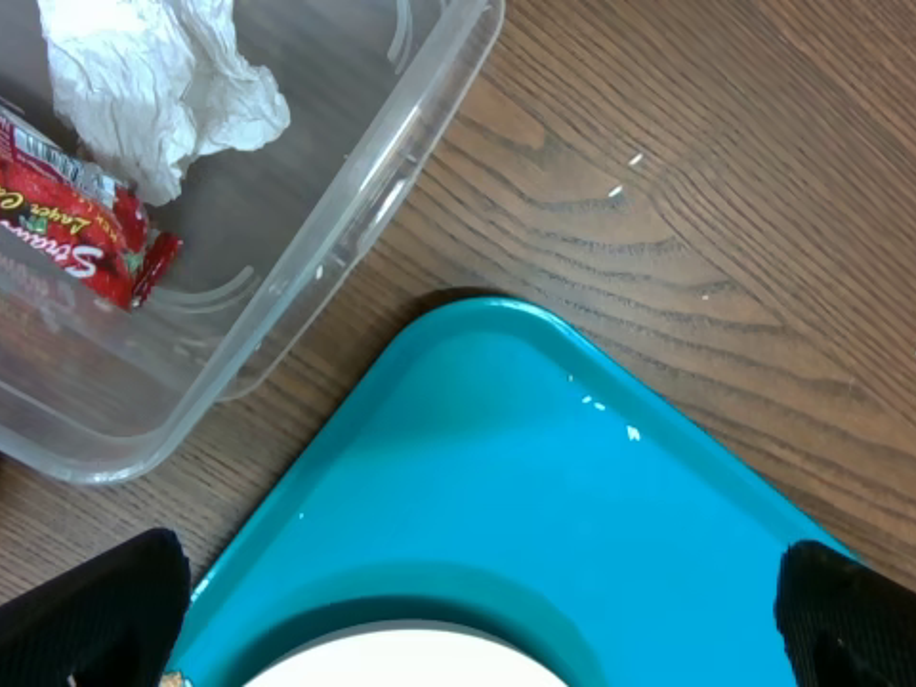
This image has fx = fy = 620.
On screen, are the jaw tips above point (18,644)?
yes
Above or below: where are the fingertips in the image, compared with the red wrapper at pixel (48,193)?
below
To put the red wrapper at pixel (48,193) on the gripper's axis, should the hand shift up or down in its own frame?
up
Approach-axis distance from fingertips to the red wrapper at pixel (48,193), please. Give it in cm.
12.1 cm
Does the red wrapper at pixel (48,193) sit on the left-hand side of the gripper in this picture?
yes
